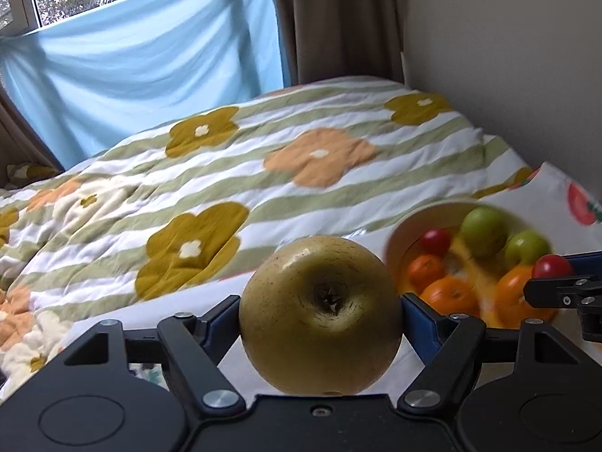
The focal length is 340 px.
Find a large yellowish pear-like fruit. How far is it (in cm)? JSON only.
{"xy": [321, 307], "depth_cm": 11.7}
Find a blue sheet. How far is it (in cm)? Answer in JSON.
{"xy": [186, 46], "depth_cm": 126.7}
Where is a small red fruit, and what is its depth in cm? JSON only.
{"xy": [435, 241], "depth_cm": 35.1}
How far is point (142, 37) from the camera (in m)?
1.158
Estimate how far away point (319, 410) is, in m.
0.062
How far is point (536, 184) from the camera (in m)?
0.427
